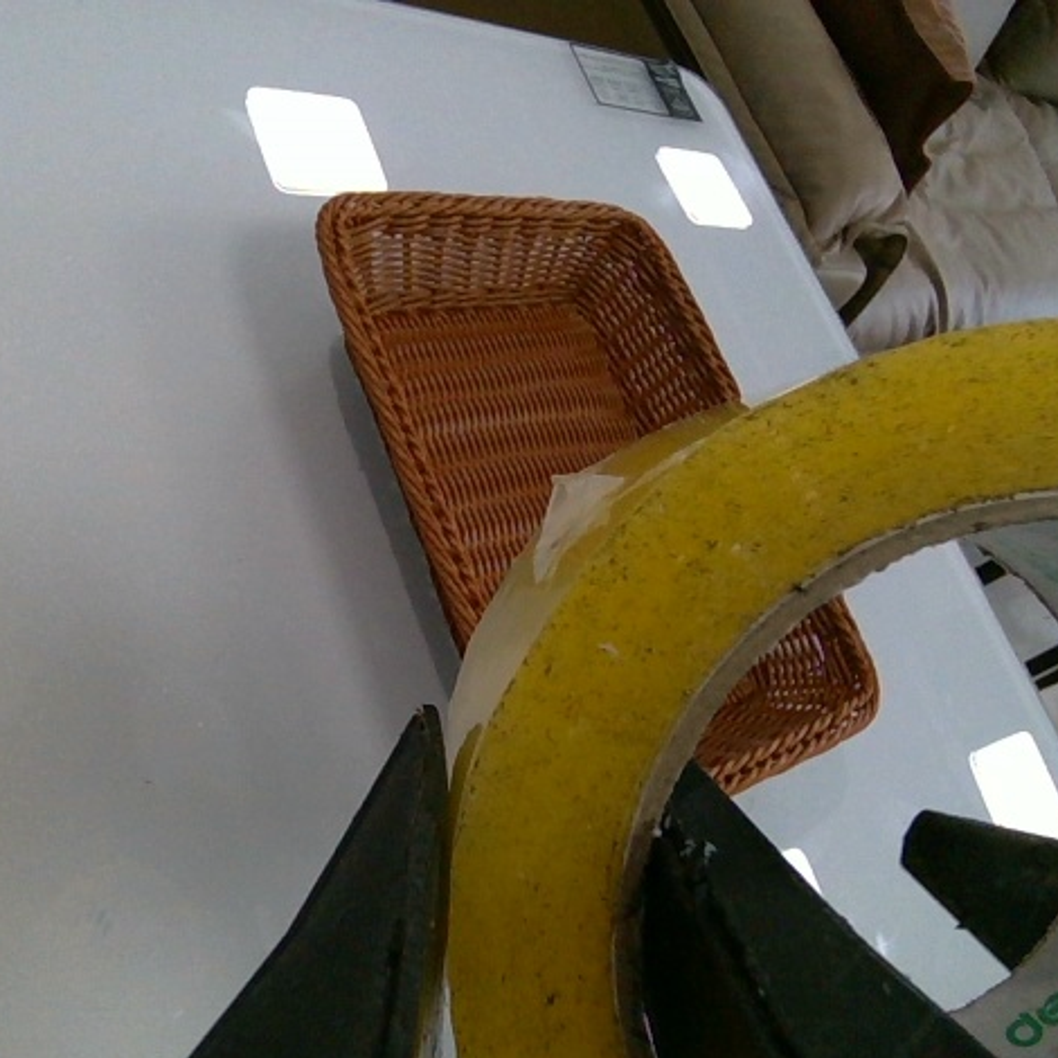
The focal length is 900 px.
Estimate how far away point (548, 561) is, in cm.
9.6
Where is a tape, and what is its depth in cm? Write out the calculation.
Position in the image: (935, 440)
Edge pixels: (448, 961), (1043, 322)
Span in pixels = sqrt((1043 - 448)**2 + (961 - 322)**2) = 873 px
Real span ~ 7.6 cm
Depth = focal length * real span / span in pixels = 900 * 7.6 / 873 = 7.8 cm
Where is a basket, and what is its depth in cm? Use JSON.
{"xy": [525, 336], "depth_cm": 56.1}
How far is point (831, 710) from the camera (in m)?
0.473
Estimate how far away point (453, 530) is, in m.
0.402
